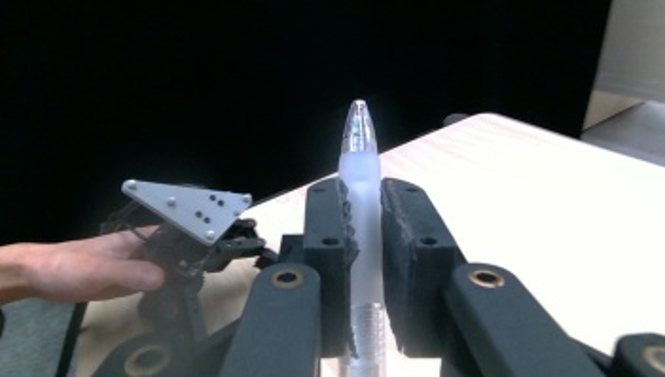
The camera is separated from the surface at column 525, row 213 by four hundred twenty-six millimetres.
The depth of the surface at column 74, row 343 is three hundred eighty-nine millimetres.
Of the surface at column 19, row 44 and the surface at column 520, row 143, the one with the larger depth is the surface at column 19, row 44.
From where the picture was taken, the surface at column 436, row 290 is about seventy-six millimetres away.
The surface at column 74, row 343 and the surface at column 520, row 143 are five hundred sixty-two millimetres apart.
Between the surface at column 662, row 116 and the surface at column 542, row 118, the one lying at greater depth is the surface at column 662, row 116.
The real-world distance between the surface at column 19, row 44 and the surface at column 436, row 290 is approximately nine hundred ten millimetres.
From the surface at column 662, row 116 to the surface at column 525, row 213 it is one thousand nine hundred nine millimetres.
